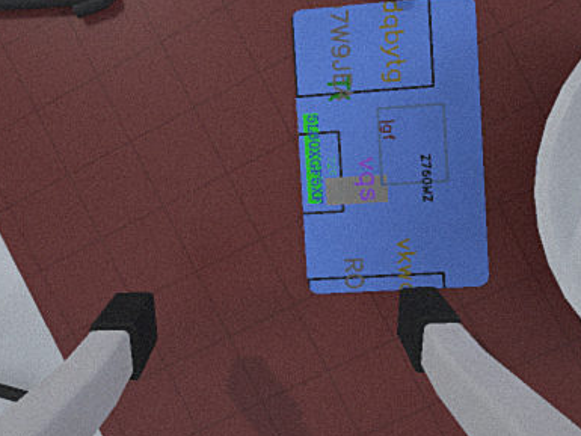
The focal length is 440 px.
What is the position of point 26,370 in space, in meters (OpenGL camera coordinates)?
(-0.087, -0.050, -0.148)

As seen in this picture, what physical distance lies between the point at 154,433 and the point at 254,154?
0.312ft

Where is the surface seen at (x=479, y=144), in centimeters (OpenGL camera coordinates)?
(5.6, 2.2, -13.0)

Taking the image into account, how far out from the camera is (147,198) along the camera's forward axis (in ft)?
0.459

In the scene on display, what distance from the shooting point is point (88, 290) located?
144 millimetres

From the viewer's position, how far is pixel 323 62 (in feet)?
0.432

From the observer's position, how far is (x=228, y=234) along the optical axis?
13.9 centimetres

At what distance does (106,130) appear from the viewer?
0.458 ft

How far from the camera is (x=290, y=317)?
139mm

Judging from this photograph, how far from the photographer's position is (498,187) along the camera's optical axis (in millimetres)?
131

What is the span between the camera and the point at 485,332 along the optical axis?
135 millimetres
